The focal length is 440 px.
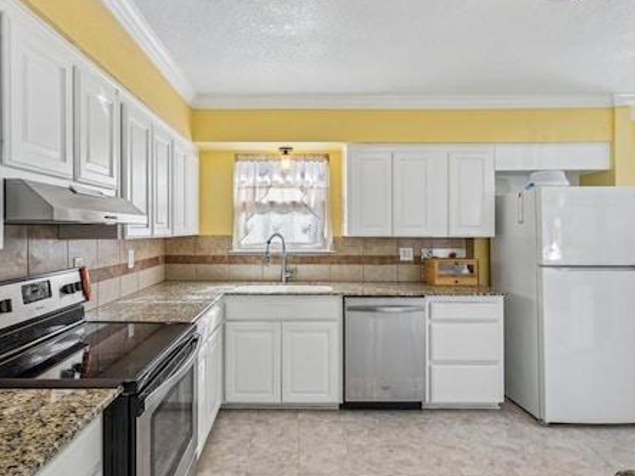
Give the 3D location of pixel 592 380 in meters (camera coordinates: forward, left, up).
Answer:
(3.23, -1.88, -0.98)

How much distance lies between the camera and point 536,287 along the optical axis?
327 cm

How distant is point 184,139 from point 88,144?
5.41 feet

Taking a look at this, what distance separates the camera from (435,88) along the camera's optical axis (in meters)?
3.50

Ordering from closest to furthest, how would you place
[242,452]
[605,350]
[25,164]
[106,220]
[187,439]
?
[25,164], [106,220], [187,439], [242,452], [605,350]

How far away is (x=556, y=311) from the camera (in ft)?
10.6

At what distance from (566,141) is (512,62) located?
1.15 meters

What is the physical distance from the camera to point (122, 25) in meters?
2.16

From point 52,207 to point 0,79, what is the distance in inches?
14.7

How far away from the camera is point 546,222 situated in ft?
10.5

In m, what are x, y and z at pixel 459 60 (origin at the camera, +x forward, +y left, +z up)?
(2.95, -0.92, 1.16)

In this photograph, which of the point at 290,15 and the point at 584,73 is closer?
the point at 290,15

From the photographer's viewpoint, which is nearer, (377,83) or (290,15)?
(290,15)

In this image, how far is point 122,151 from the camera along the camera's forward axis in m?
2.11

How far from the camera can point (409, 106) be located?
3733mm

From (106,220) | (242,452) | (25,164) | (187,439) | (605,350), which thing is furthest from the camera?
(605,350)

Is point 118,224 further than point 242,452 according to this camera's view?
No

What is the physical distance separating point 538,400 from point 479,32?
250 centimetres

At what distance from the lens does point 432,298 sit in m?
3.40

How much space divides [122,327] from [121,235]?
0.42 m

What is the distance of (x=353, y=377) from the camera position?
131 inches

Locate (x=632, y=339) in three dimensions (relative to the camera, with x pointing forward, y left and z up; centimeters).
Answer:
(325, -216, -69)
